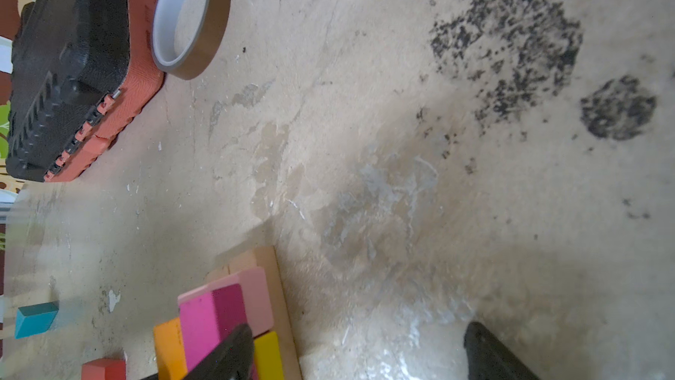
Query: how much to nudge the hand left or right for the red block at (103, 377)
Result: left by 9.0 inches
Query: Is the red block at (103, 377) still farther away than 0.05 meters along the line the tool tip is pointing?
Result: yes
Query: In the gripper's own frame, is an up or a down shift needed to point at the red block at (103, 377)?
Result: down
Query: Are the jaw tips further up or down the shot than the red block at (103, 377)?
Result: up
